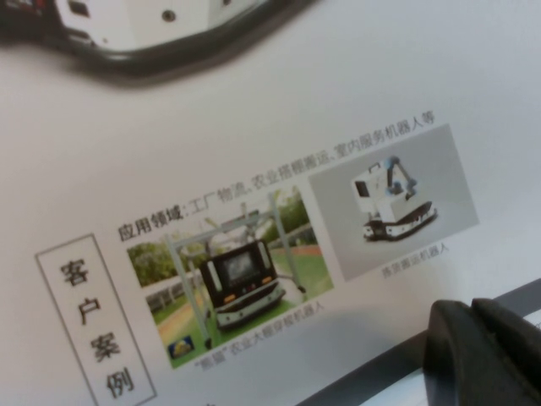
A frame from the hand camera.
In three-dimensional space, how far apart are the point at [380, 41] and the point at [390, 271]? 2.2 inches.
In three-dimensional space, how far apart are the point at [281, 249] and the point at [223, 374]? 1.2 inches.
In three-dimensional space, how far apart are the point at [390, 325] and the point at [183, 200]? 2.2 inches.
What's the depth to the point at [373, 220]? 4.7 inches.
